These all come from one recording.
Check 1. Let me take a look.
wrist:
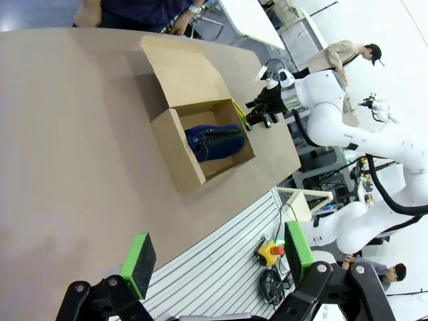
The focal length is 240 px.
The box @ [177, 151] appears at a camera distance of 0.53 m.
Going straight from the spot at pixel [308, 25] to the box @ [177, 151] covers 3.36 m.
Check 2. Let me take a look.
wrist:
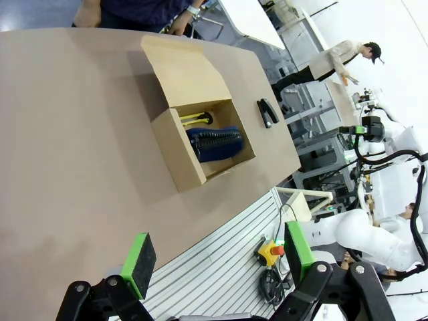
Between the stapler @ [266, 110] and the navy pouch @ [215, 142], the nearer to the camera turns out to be the navy pouch.
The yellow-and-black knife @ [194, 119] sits 0.66 m from the camera.
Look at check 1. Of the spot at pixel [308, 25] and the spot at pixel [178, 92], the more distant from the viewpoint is the spot at pixel [308, 25].
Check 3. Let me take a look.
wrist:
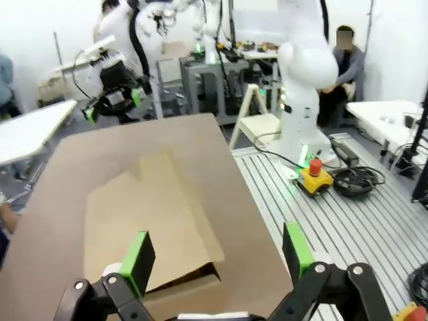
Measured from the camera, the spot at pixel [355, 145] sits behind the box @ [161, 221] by 0.55 m.
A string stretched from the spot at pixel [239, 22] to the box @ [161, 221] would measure 2.47 m.
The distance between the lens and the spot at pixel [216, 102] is 2.57 m.
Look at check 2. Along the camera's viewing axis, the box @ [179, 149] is 0.52 m out.
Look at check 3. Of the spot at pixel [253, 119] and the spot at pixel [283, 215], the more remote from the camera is the spot at pixel [253, 119].
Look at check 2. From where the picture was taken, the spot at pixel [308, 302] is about 0.08 m away.
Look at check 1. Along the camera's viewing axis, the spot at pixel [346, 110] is 2.37 m out.
